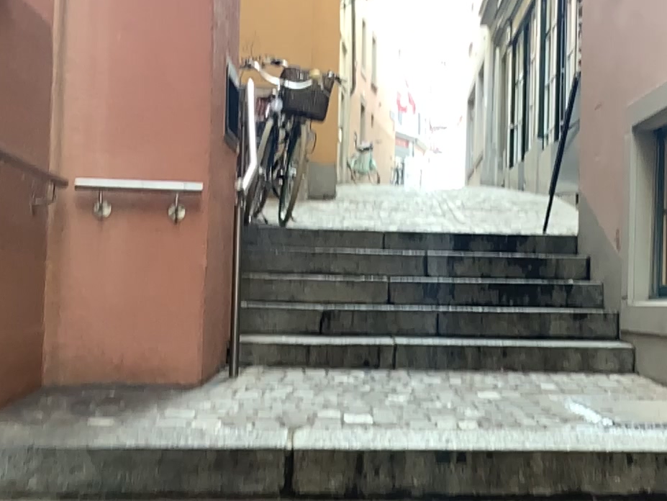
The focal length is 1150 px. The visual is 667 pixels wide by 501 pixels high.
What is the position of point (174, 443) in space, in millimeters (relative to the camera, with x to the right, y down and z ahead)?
(-492, 604, 3673)

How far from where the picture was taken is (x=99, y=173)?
4.89 m

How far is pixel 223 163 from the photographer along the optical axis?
5046 mm

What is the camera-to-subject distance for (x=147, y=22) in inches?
195

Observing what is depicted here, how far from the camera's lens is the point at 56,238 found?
4840 mm

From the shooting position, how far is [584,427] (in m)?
3.94

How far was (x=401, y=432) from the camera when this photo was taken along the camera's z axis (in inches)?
152

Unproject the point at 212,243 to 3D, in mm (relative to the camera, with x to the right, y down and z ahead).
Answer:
(-513, -27, 5011)

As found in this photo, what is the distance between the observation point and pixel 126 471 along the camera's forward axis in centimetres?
356

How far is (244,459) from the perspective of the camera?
3.59m

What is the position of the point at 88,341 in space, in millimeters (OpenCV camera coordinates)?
(-1005, 374, 4888)

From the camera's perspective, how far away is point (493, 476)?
142 inches
